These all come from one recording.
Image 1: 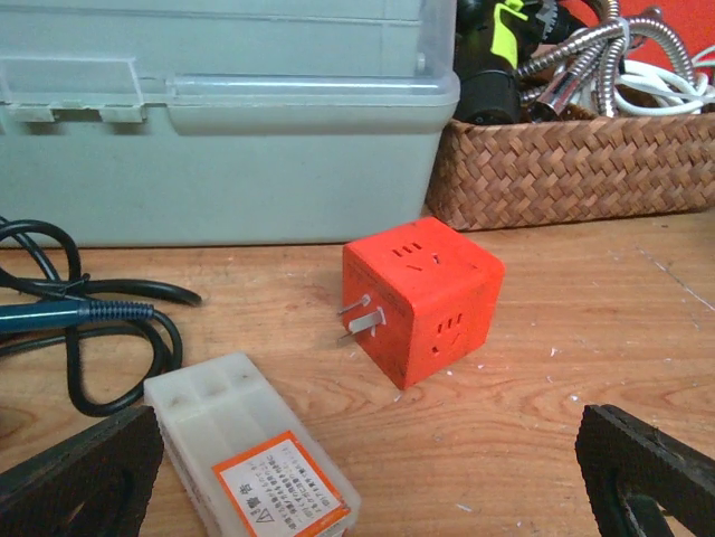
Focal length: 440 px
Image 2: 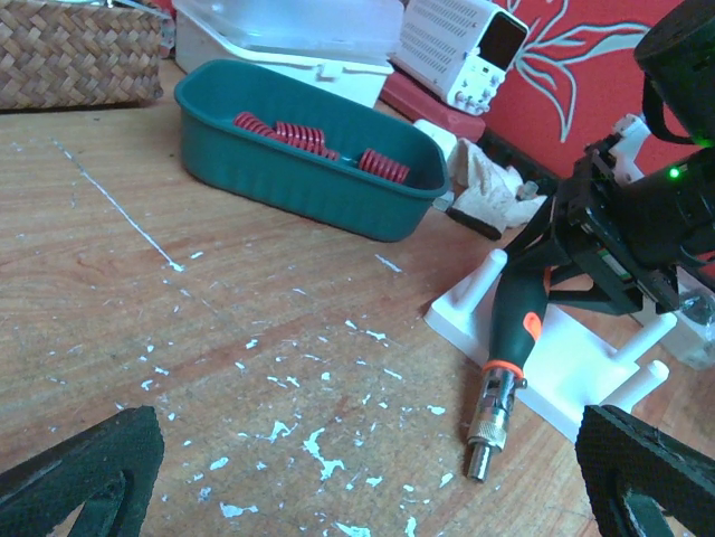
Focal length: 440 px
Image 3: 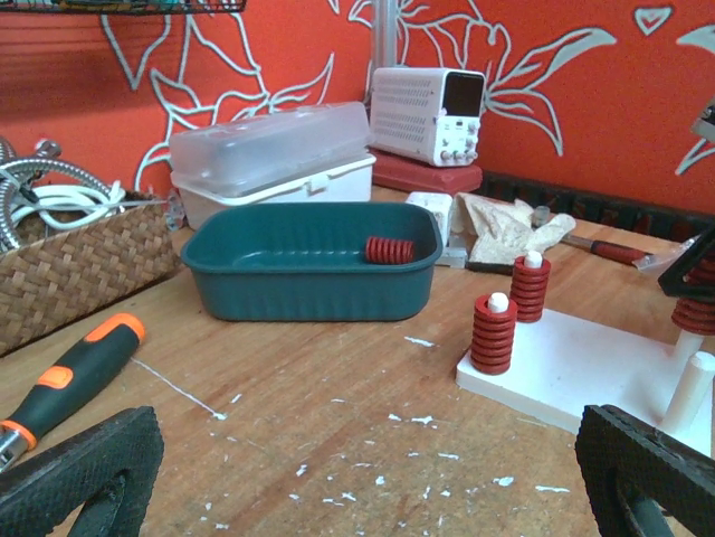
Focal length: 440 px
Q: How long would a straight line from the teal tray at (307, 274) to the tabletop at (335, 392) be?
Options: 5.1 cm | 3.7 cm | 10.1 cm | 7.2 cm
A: 10.1 cm
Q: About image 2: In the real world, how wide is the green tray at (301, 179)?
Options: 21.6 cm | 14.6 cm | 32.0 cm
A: 21.6 cm
